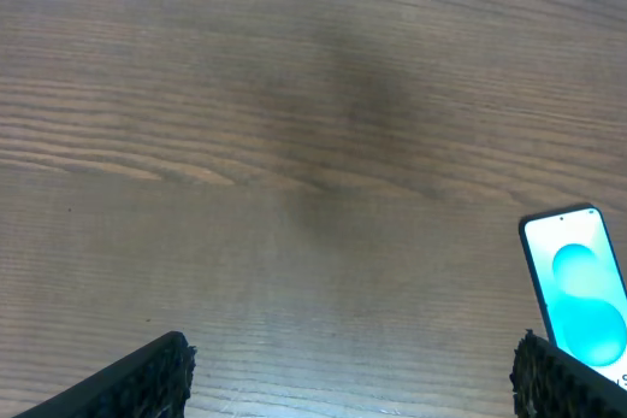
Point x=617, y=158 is 0.0 centimeters above the tabletop.
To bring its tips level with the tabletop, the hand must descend 22.4 centimeters.
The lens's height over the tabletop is 32.3 centimeters.
